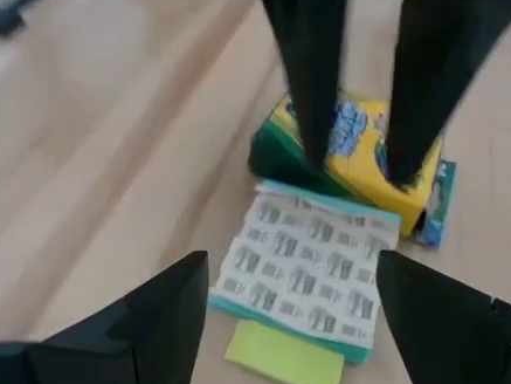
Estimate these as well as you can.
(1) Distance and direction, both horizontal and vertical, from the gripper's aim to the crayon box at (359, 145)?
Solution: right 4.6cm / up 1.1cm
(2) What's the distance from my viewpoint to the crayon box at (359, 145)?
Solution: 20.7cm
